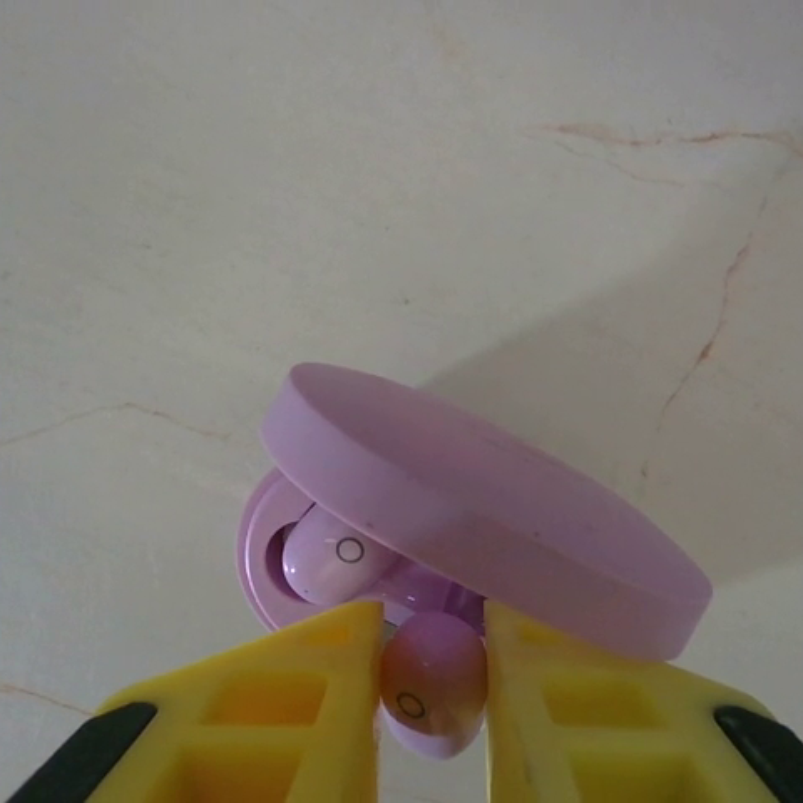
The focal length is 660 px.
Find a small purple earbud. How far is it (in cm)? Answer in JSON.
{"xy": [332, 561], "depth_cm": 9.8}
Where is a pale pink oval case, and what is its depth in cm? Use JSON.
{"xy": [487, 517], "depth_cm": 6.8}
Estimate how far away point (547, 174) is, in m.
0.107
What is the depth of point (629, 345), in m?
0.112
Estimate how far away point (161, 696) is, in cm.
6.6
